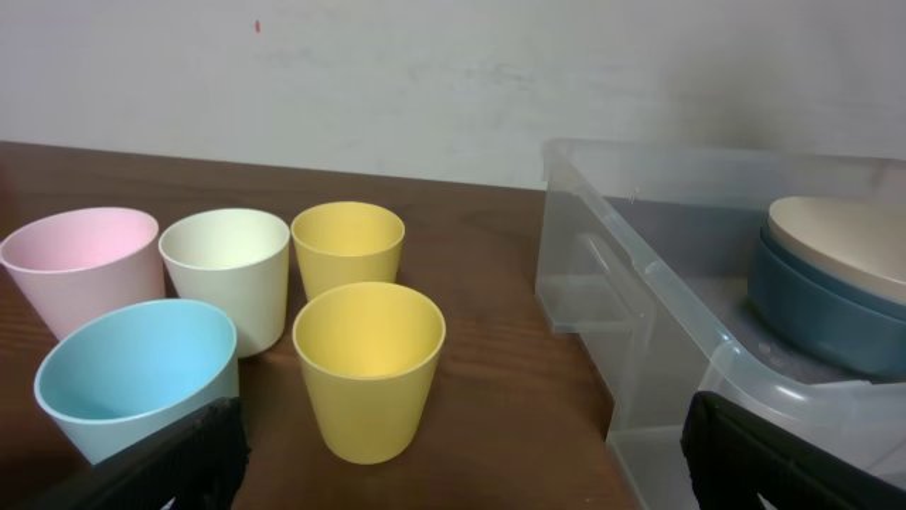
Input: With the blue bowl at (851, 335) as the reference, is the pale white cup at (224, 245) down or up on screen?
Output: Up.
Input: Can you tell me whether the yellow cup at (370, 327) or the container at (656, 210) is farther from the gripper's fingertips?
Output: The container.
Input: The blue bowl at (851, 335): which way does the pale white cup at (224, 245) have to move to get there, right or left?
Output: Right.
